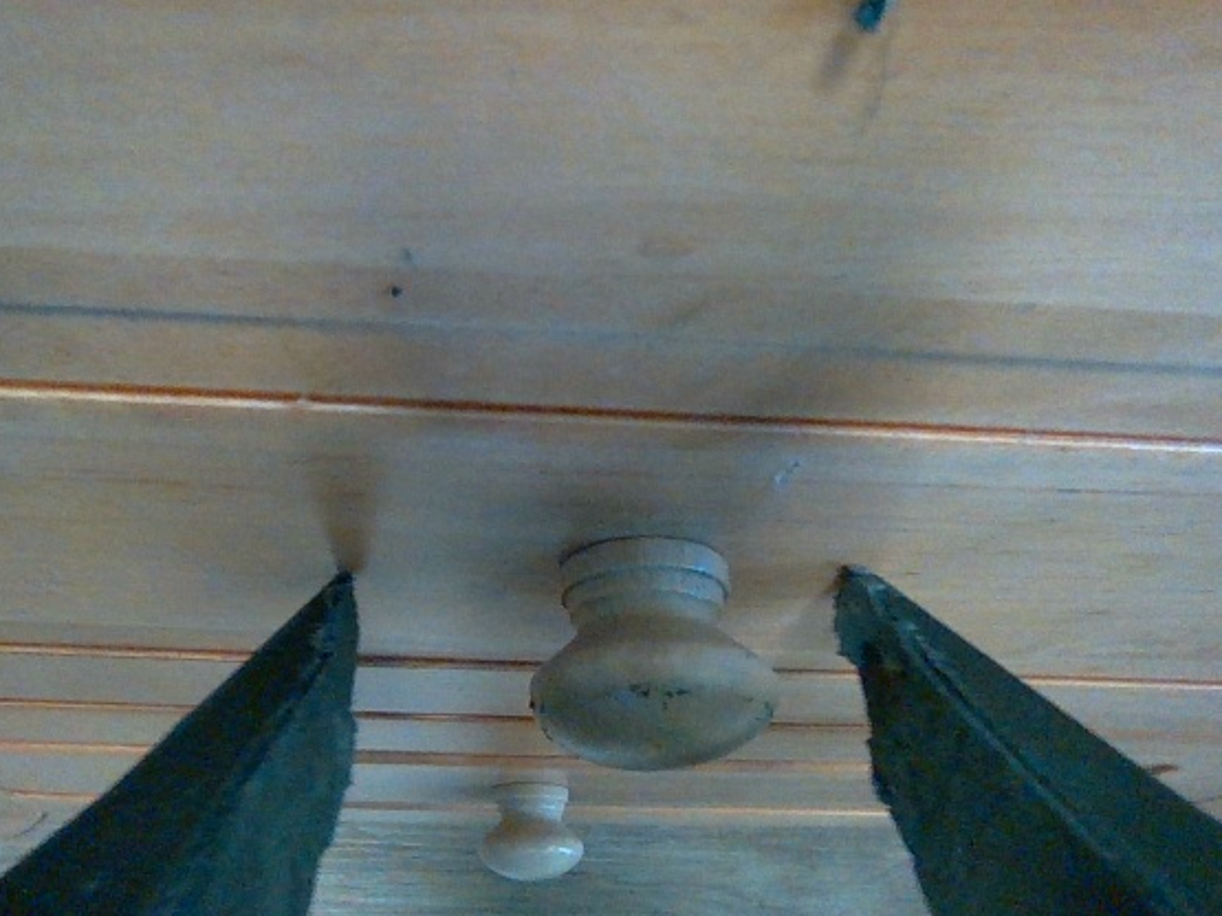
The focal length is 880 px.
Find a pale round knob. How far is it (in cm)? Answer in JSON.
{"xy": [650, 659], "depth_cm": 8.3}
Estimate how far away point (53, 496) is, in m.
0.082
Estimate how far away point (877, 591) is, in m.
0.095
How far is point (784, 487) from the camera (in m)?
0.081
